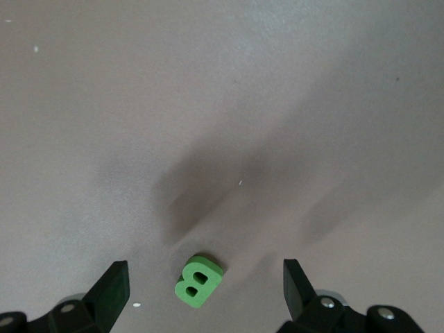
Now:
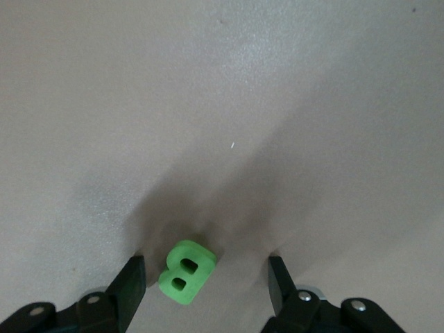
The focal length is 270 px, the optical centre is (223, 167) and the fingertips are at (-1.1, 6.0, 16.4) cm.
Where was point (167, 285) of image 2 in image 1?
[182, 292]
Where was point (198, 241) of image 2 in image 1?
[209, 257]
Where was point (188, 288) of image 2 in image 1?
[199, 295]
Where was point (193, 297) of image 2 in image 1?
[203, 302]
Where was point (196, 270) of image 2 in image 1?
[206, 281]
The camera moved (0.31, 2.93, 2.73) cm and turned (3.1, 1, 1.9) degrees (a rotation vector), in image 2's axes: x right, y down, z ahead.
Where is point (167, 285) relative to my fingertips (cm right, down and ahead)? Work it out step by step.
Same point in image 1: (182, 292)
Lens distortion: small
Without the rotation = (182, 292) rotated by (-3.1, -1, -1.9) degrees = (181, 312)
Parallax in y = 312 - 285 = 27 px
Pixels from centre = 312 - 167 = 145 px
Depth = (focal length × move down - pixels from centre × move ahead) / parallax = (270 × 2.93 - 145 × 2.73) / 27 = (791.1 - 395.85) / 27 = 395.25 / 27 = 14.6 cm
Right of the camera = (x - centre x) × depth / focal length = (167 - 223) × 14.6 / 270 = -3.0 cm
Down from the camera = (y - centre y) × depth / focal length = (285 - 167) × 14.6 / 270 = 6.4 cm
Offset = (right, down, depth) - fingertips = (-3.0, 6.4, 14.6) - (-1.1, 6.0, 16.4) = (-1.9, 0.4, -1.8) cm
Between the fingers? maybe
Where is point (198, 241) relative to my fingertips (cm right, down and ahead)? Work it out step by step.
Same point in image 1: (209, 257)
Lens distortion: small
Without the rotation = (209, 257) rotated by (-3.1, -1, -1.9) degrees = (207, 274)
Parallax in y = 274 - 241 = 33 px
Pixels from centre = 274 - 167 = 107 px
Depth = (focal length × move down - pixels from centre × move ahead) / parallax = (270 × 2.93 - 107 × 2.73) / 33 = (791.1 - 292.11) / 33 = 498.99 / 33 = 15.1 cm
Right of the camera = (x - centre x) × depth / focal length = (198 - 223) × 15.1 / 270 = -1.4 cm
Down from the camera = (y - centre y) × depth / focal length = (241 - 167) × 15.1 / 270 = 4.1 cm
Offset = (right, down, depth) - fingertips = (-1.4, 4.1, 15.1) - (-1.1, 6.0, 16.4) = (-0.3, -1.9, -1.3) cm
Between the fingers? no
